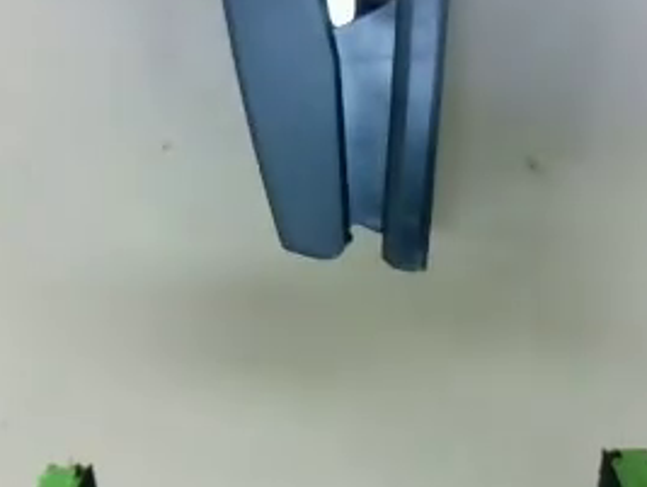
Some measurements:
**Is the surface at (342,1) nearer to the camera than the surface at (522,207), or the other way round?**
the surface at (342,1)

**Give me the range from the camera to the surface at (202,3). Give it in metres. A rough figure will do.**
0.20 m

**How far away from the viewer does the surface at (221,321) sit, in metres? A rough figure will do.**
0.23 m

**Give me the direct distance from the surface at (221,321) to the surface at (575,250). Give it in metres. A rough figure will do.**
0.09 m

